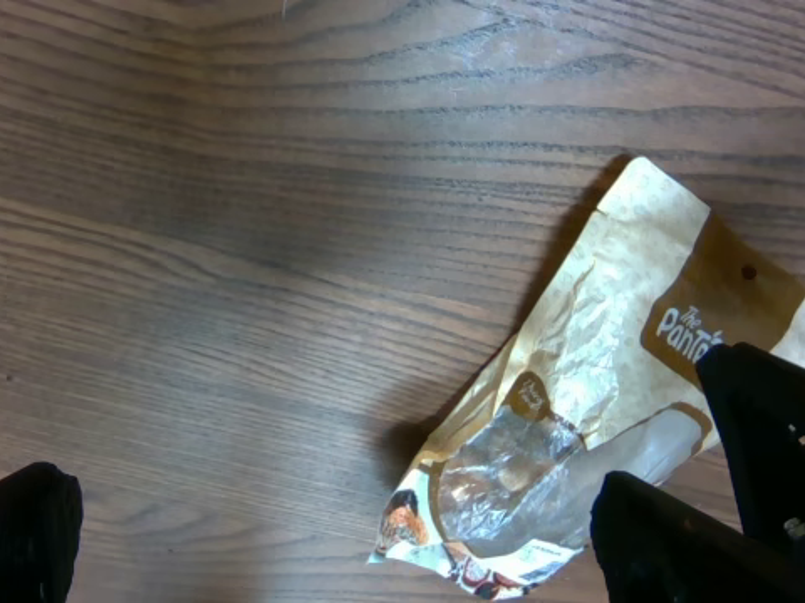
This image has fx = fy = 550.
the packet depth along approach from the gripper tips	15 centimetres
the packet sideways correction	right: 13 centimetres
